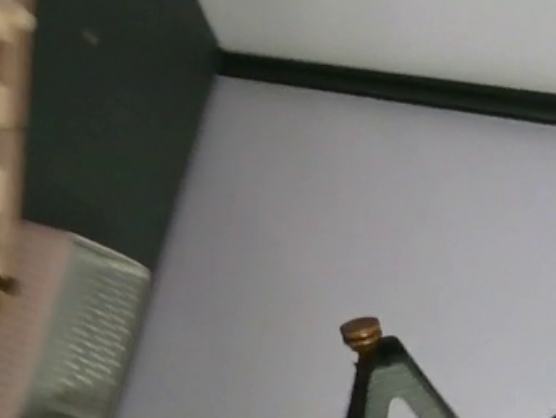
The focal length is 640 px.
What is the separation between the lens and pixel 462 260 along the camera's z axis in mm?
812

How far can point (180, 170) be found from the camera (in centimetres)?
80.5

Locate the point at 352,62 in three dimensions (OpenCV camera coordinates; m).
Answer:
(0.094, -0.190, 0.874)

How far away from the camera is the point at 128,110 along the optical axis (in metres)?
0.642

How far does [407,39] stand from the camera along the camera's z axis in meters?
0.795

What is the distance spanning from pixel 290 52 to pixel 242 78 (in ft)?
0.262

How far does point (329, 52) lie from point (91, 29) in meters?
0.391

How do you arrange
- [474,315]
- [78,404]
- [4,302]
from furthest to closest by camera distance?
[474,315] > [78,404] > [4,302]

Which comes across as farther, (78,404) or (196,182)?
(196,182)

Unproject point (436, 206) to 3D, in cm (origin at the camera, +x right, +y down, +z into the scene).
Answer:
(19.5, -0.1, 83.5)

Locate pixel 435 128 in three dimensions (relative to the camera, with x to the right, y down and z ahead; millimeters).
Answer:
(198, -101, 863)

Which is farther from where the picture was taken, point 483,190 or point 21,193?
point 483,190

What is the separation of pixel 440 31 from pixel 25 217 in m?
0.506

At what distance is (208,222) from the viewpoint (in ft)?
2.866

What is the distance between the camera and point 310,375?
2.622 ft

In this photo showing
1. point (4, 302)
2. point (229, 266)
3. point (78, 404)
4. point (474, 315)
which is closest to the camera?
point (4, 302)

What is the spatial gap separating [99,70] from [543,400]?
0.605 meters

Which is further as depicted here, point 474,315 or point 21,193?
point 474,315

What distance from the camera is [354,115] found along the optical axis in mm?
886

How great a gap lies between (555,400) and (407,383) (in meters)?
0.580

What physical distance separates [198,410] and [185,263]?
19.8 centimetres

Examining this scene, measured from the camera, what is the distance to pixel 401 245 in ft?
2.719

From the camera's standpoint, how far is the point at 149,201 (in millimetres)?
736
